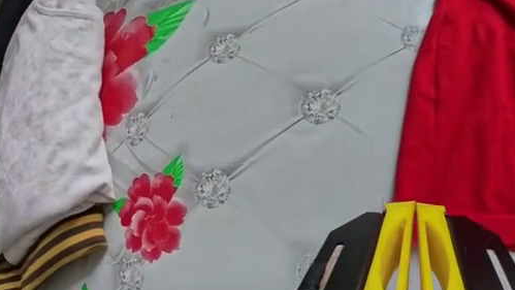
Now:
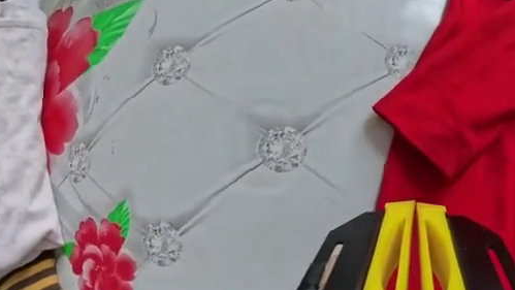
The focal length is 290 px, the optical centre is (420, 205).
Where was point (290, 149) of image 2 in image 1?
[327, 106]
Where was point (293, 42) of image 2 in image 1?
[326, 28]
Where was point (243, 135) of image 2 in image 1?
[287, 97]
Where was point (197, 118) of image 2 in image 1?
[248, 86]
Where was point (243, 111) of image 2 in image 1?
[287, 80]
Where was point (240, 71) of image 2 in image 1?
[284, 50]
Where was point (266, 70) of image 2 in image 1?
[305, 49]
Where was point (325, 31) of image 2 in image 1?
[351, 18]
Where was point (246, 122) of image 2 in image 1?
[290, 87]
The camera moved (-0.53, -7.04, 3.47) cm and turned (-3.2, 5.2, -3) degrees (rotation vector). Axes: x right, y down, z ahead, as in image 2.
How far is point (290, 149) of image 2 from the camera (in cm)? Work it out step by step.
In image 1: (327, 106)
Lens distortion: too large to triangulate
Depth ≈ 21.3 cm
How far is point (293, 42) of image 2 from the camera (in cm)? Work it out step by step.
In image 1: (326, 28)
Lens distortion: too large to triangulate
Depth ≈ 21.1 cm
